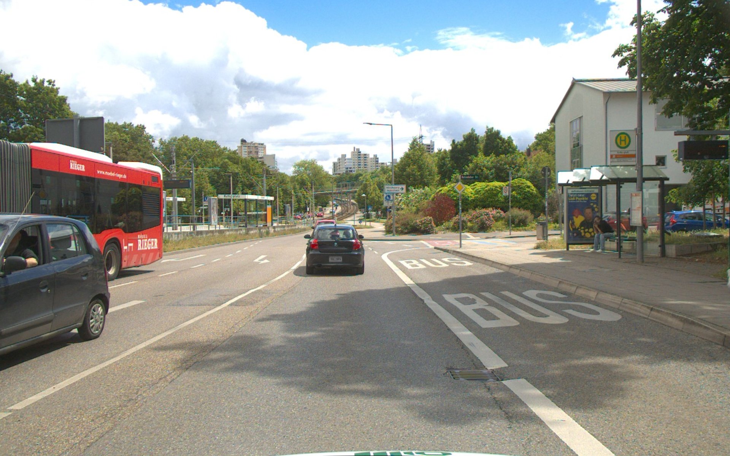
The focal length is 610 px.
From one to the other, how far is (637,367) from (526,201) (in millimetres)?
50740

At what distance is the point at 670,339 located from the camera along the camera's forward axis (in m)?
7.51

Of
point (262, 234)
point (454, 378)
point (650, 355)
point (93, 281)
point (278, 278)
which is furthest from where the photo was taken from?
point (262, 234)

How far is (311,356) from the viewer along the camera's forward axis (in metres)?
7.12

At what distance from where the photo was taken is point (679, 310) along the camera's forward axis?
851 cm

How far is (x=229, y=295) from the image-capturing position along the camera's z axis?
12.6 meters

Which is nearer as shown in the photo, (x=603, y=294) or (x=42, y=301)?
(x=42, y=301)

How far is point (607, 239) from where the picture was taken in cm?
2126

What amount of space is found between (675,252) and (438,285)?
8.37m

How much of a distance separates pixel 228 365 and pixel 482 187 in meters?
52.0

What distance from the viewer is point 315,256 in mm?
16981

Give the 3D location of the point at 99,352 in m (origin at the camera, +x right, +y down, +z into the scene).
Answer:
(-3.20, 1.44, 7.24)

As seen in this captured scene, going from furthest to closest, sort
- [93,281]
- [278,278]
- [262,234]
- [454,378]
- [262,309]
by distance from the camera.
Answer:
[262,234], [278,278], [262,309], [93,281], [454,378]

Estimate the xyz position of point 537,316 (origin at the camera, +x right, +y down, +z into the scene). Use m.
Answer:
(2.61, 1.38, 9.62)

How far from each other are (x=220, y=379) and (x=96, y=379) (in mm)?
1191

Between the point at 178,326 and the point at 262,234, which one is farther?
the point at 262,234

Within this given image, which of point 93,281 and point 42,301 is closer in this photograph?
point 42,301

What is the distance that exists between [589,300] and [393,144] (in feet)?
118

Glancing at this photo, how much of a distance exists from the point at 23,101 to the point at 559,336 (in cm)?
5798

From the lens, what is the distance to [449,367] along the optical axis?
22.1 ft

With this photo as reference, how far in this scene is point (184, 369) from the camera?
639 centimetres

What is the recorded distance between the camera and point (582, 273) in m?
13.7

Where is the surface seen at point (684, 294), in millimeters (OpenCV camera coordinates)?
(5210, 1111, 10216)
